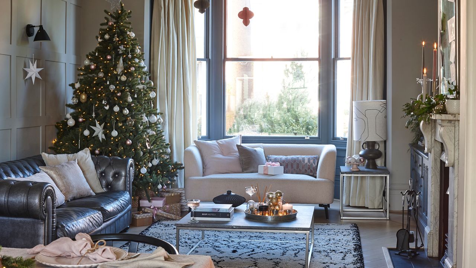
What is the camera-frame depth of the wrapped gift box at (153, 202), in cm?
527.0
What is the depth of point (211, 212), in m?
3.697
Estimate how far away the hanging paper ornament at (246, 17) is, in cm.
598.0
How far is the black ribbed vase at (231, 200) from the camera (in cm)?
412.1
